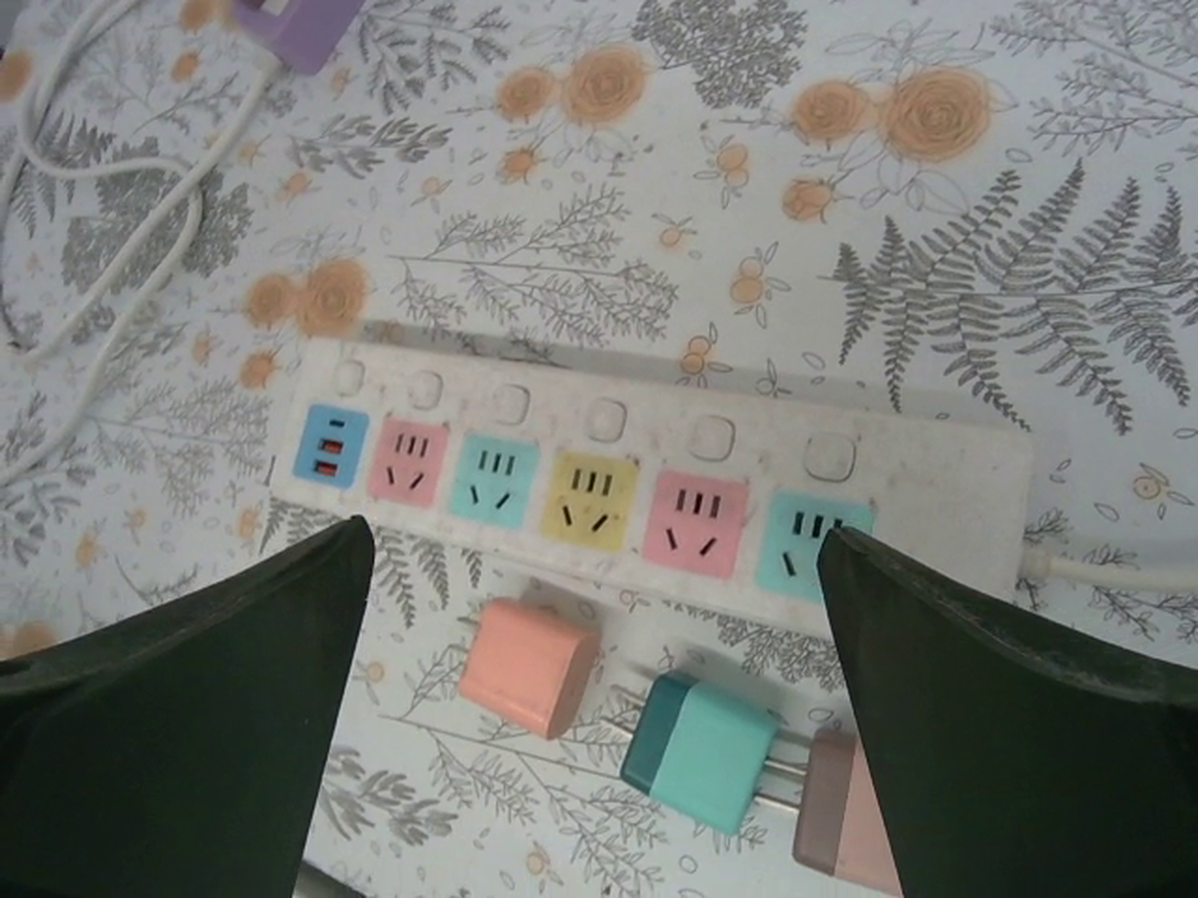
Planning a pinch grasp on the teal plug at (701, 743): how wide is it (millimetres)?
Best guess: 44 mm.
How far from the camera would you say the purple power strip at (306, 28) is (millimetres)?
The purple power strip at (306, 28) sits about 397 mm away.
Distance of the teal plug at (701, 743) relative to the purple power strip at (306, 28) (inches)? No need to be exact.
Close to 16 in.
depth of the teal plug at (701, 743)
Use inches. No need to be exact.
Somewhere near 10 in.
